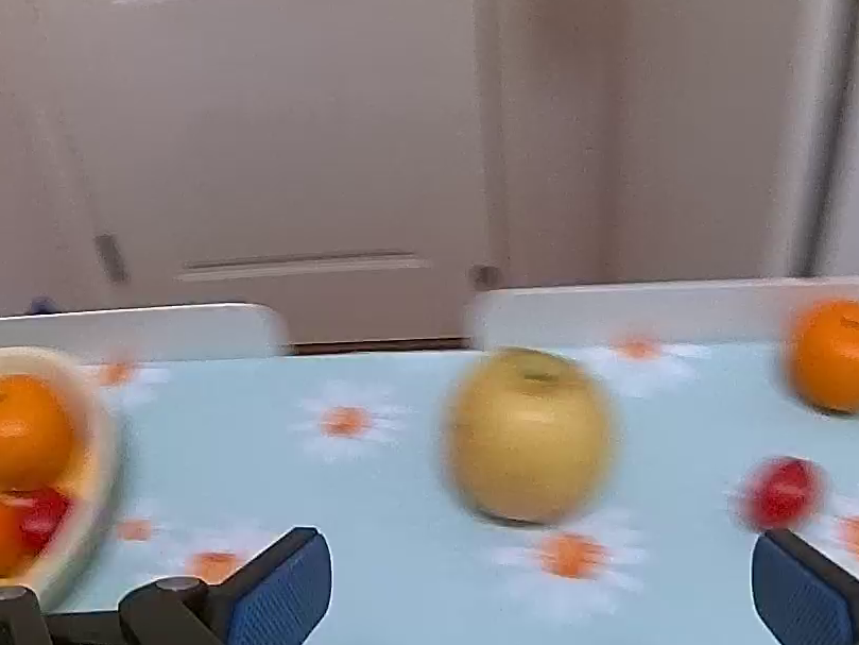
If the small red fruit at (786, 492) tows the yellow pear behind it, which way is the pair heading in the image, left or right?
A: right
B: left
A
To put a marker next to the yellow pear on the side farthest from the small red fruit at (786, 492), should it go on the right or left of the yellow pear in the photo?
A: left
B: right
A
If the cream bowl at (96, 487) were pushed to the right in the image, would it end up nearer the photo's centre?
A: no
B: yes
B
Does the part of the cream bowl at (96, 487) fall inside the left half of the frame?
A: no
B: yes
B
